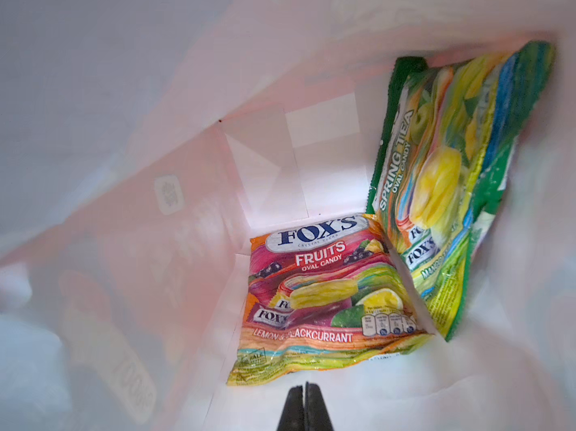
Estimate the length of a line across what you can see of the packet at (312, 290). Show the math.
Physical span ≈ 13.6 cm
Endpoints: (298, 227), (330, 369)
Span in pixels = √((330 − 298)² + (369 − 227)²) = 146 px
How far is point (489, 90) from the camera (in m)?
0.14
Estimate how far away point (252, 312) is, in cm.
24.2
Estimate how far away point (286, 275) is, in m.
0.25
